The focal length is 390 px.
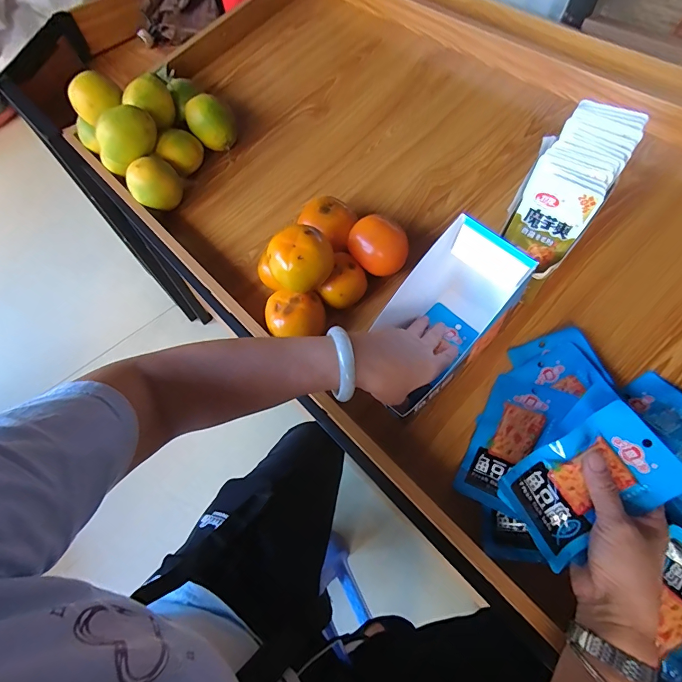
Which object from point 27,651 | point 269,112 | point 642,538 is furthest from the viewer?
point 269,112

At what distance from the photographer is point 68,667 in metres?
0.188

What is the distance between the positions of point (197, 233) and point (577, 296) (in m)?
0.574

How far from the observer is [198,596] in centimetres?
43.2

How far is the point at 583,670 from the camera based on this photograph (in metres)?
0.297

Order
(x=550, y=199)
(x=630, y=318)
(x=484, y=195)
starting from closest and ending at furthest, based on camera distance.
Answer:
(x=550, y=199)
(x=630, y=318)
(x=484, y=195)

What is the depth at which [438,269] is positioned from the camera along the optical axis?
45.9 cm

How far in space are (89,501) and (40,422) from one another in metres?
0.062

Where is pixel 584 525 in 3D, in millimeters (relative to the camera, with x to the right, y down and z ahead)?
(219, 165, 349)

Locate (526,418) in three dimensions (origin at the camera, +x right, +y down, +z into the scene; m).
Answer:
(0.209, 0.087, 0.437)

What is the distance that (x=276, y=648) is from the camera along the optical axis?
390 mm

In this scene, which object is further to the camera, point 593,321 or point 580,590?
point 593,321

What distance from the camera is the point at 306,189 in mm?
651

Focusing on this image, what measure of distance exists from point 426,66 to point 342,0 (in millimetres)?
272

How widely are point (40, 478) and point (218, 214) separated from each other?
527 mm

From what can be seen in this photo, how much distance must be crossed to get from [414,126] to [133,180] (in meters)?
0.469

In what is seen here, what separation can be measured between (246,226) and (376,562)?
0.839m

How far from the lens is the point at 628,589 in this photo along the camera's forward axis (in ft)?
0.990

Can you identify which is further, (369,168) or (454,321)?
(369,168)

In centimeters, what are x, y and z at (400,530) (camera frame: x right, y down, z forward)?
(14.9, 47.4, 97.5)

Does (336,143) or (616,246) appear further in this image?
(336,143)

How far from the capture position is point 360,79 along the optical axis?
721mm

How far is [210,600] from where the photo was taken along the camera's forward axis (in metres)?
0.434
